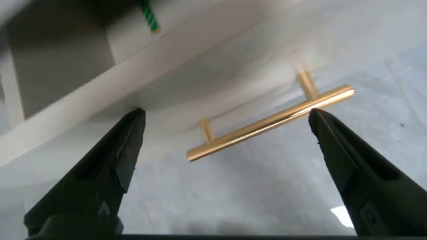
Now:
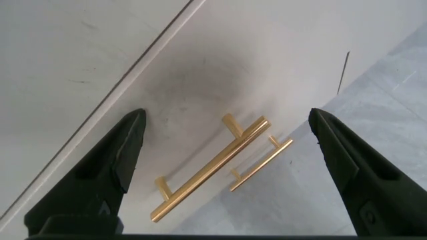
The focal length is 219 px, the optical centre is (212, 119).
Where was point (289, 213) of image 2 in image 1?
[260, 148]
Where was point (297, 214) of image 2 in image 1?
[266, 150]
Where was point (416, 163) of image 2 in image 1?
[381, 129]
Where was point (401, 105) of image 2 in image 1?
[392, 75]
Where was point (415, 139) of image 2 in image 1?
[390, 108]
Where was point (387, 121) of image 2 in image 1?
[374, 88]
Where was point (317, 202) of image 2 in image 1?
[287, 144]
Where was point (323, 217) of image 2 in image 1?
[288, 157]
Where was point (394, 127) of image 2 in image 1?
[378, 94]
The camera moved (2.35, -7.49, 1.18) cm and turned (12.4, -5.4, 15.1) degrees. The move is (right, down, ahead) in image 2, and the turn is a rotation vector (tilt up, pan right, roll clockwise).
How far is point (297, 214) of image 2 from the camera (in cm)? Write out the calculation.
In image 1: (266, 150)
Lens distortion: small
Corrected for the turn = (266, 150) rotated by (-12.4, 5.4, -15.1) degrees = (305, 182)
Parallax in y = 182 − 214 = -32 px
Pixels from centre = 182 − 119 = 63 px
Depth = (focal length × move down − pixels from centre × move ahead) / parallax = (219 × (-7.49) − 63 × 1.18) / (-32) = (-1640.31 − 74.34) / (-32) = -1714.65 / (-32) = 53.6 cm
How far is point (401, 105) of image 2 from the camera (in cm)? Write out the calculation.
In image 1: (392, 75)
Lens distortion: small
Corrected for the turn = (392, 75) rotated by (-12.4, 5.4, -15.1) degrees = (407, 71)
Parallax in y = 71 − 105 = -34 px
Pixels from centre = 71 − 119 = -48 px
Depth = (focal length × move down − pixels from centre × move ahead) / parallax = (219 × (-7.49) − (-48) × 1.18) / (-34) = (-1640.31 − (-56.64)) / (-34) = -1583.67 / (-34) = 46.6 cm
